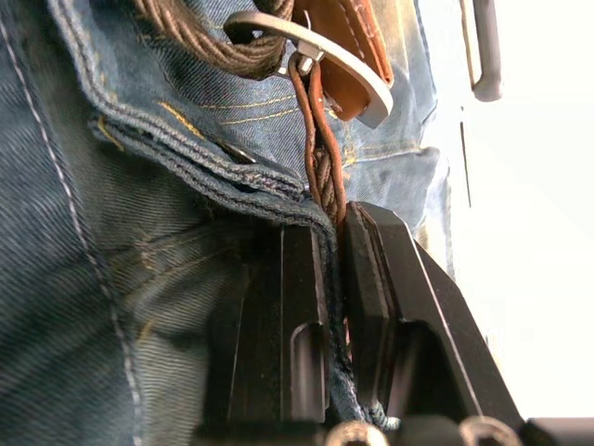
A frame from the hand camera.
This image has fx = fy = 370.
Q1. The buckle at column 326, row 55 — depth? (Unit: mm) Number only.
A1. 82

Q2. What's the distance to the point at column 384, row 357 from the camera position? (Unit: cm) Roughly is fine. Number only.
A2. 6

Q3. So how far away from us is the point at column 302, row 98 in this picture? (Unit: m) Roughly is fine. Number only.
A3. 0.09

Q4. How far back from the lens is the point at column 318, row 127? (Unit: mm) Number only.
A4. 86

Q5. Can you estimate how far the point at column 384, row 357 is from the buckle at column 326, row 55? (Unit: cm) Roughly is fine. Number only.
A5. 6

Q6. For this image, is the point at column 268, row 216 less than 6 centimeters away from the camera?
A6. no

